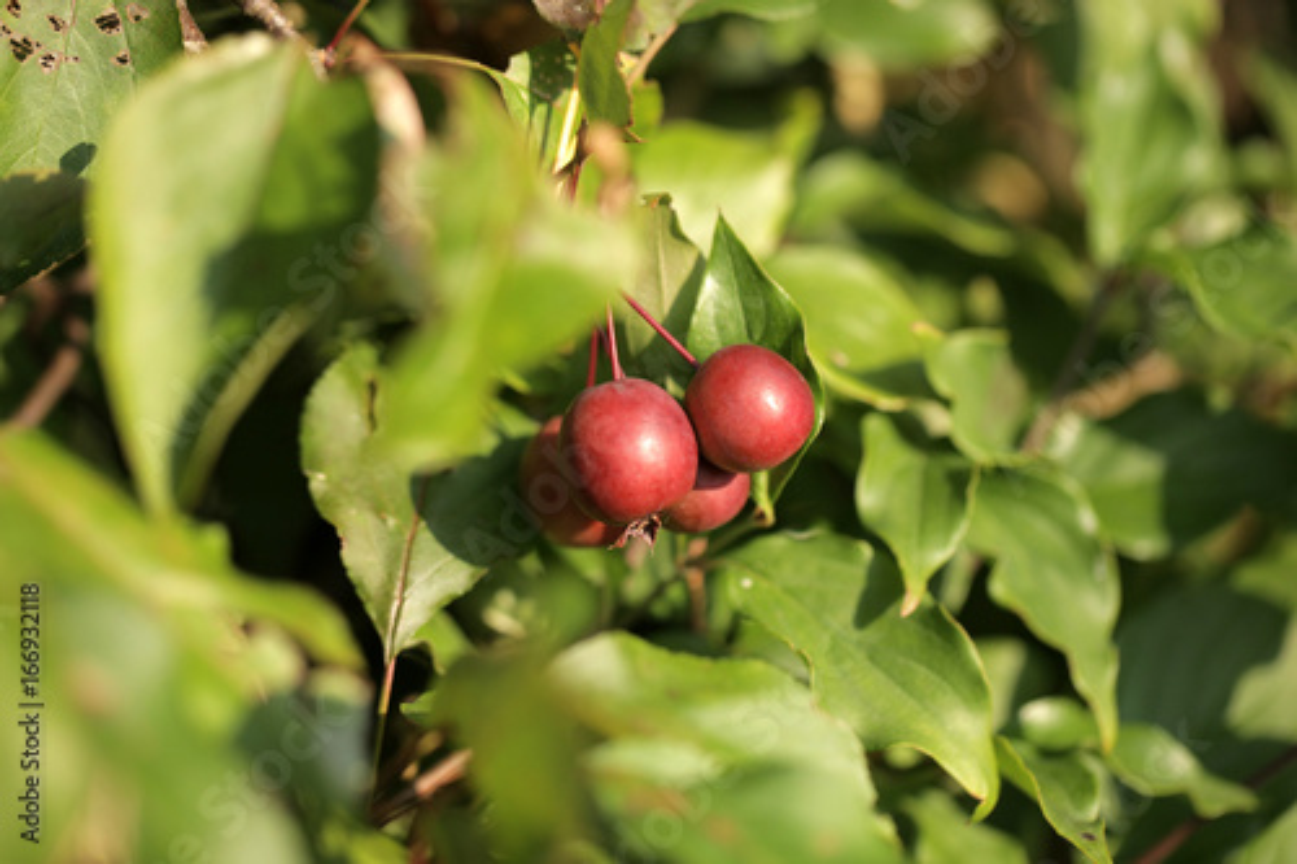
Estimate the green leaf at (224,255)'s real width, not how big it looks in the image. (Unit: centimeters) 3.0
The red crab apple at (629,450): how wide in centimeters? 1.9
What's the camera's distance to the green leaf at (224,255) in centimeters? 19.5
